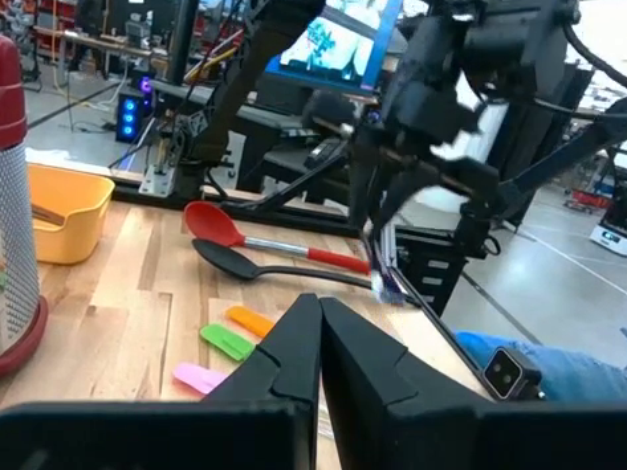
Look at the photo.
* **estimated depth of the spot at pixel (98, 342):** 13 in
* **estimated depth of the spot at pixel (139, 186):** 24 in
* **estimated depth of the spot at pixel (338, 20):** 39 in
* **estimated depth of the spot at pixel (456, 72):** 14 in
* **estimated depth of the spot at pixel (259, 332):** 16 in
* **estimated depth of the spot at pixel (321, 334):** 3 in
